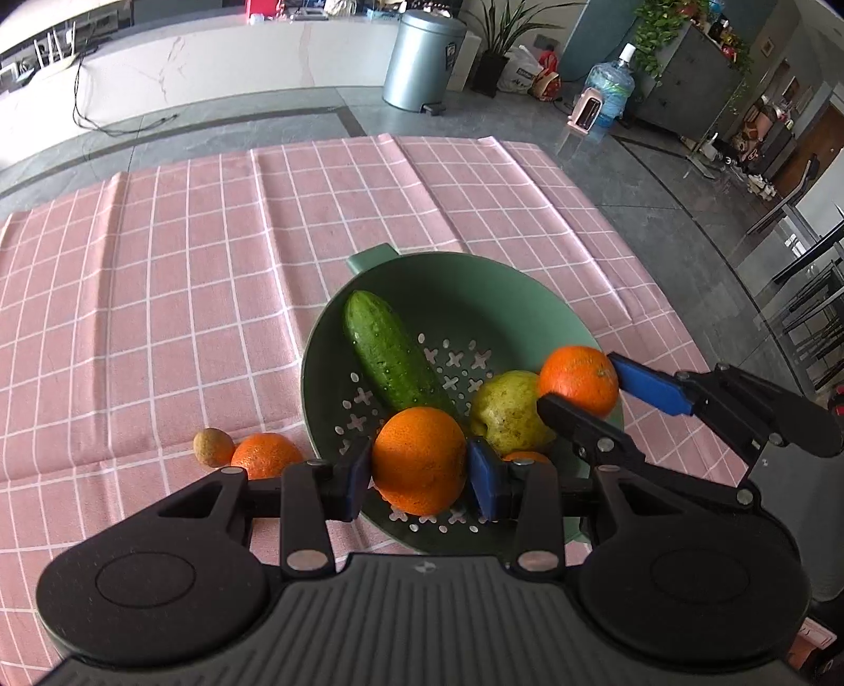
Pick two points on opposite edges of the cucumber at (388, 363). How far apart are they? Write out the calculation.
Actual size ≈ 3.4 cm
Edge pixels: (367, 376), (420, 345)
Size in pixels = √((420 − 367)² + (376 − 345)²) = 61 px
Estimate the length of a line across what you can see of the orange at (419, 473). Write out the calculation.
Actual size ≈ 4.1 cm
Edge pixels: (419, 406), (419, 516)
Size in pixels = 516 − 406 = 110 px
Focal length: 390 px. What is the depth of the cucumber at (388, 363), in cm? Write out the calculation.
Distance from the camera = focal length × actual size / size in pixels = 390 × 3.4 / 61 = 21.7 cm
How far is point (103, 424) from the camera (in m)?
0.204
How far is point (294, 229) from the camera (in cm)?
33.6
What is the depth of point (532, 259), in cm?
39.8
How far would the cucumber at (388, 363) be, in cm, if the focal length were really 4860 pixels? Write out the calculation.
Distance from the camera = focal length × actual size / size in pixels = 4860 × 3.4 / 61 = 270.9 cm
